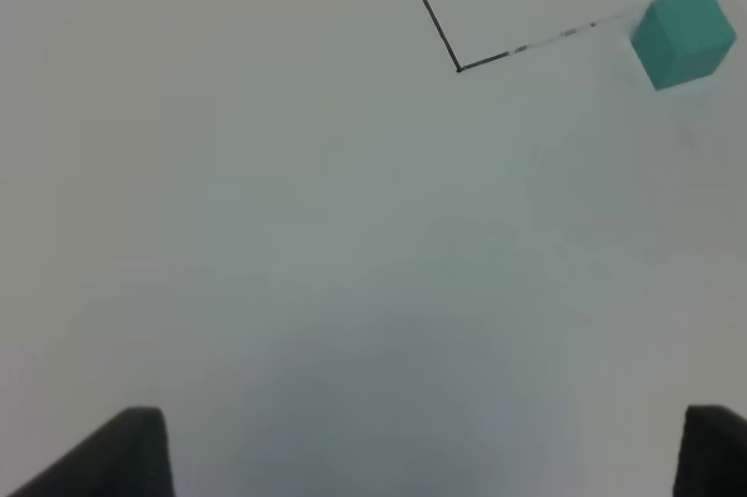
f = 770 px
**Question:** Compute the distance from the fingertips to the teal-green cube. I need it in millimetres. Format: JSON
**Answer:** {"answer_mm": 408}

